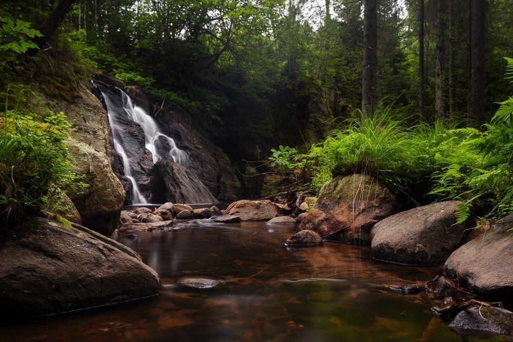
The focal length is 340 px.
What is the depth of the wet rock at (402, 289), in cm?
318.0
